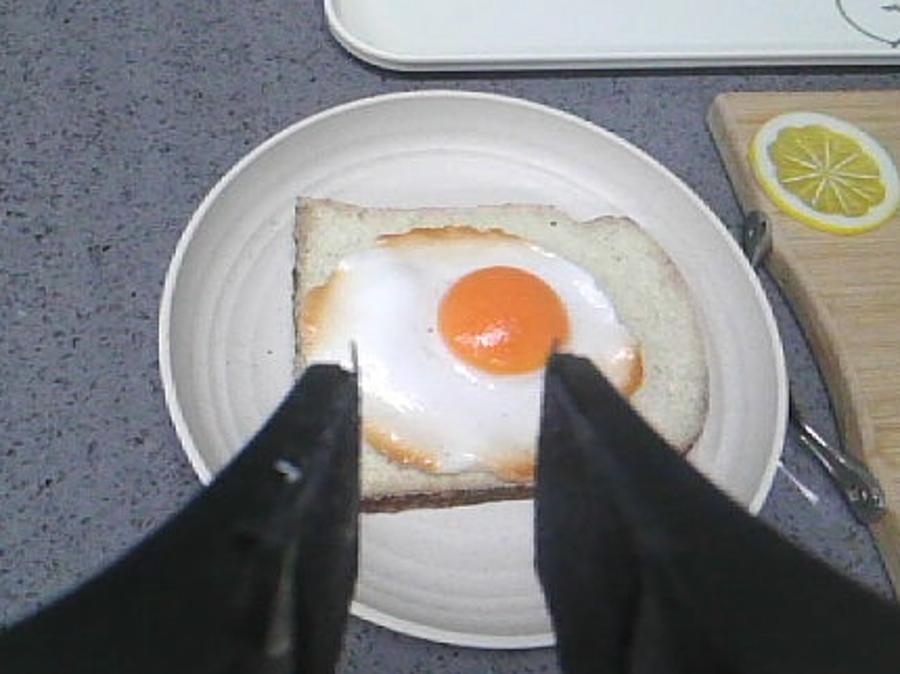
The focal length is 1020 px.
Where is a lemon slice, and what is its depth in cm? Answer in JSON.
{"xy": [817, 164], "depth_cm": 40.2}
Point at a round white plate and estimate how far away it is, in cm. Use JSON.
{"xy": [446, 576], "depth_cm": 29.7}
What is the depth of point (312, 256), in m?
0.335
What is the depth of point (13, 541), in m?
0.288
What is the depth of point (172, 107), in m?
0.397
